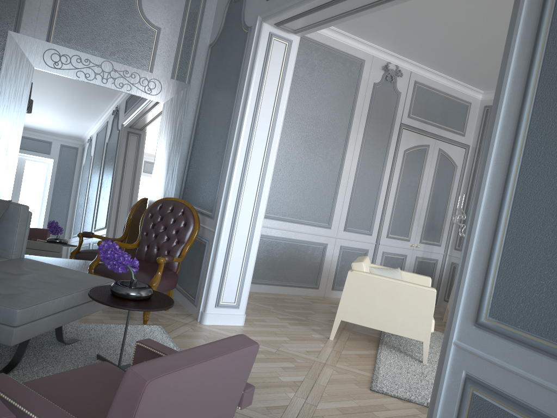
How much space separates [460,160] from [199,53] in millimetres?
3580

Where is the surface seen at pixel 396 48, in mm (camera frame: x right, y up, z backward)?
(1240, 1597, -5056)

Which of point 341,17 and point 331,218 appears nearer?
point 341,17

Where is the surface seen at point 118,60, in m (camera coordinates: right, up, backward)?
(-1.30, 1.13, -3.91)

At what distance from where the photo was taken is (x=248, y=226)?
354 centimetres

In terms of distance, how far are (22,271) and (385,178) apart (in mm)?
3970

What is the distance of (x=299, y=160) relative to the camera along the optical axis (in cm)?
490

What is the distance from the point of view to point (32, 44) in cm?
355

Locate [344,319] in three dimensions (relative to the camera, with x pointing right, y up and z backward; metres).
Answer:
(0.51, -0.91, -3.69)

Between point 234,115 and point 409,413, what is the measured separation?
2.26 meters

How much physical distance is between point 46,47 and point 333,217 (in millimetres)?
3116

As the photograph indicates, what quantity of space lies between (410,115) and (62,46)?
12.0ft

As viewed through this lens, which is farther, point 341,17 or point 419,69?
point 419,69

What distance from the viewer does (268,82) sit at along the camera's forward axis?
3.48 m

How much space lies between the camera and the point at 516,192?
154 centimetres

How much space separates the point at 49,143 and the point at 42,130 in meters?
0.10

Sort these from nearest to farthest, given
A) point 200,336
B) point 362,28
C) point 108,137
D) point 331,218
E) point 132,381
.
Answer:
point 132,381
point 200,336
point 108,137
point 362,28
point 331,218

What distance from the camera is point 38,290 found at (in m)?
2.26

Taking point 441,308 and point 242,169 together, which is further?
point 441,308

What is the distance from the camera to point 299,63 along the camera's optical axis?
15.6 ft

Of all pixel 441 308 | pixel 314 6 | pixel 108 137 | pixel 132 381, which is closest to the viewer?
pixel 132 381

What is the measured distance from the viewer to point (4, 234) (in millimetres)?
2747

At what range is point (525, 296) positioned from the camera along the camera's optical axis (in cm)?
146
